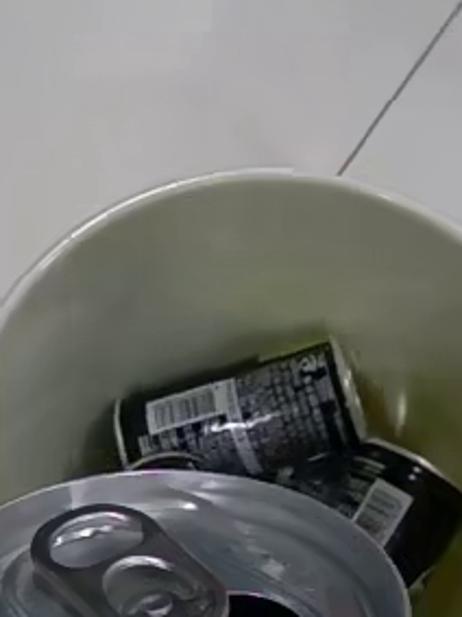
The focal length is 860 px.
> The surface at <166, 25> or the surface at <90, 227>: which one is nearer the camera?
surface at <90, 227>
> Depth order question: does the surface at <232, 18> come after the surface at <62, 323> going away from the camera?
Yes.
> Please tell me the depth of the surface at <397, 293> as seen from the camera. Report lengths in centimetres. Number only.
35.2
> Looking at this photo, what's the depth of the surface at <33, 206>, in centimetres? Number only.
60.7
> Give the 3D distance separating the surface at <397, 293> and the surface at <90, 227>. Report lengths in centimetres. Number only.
12.4
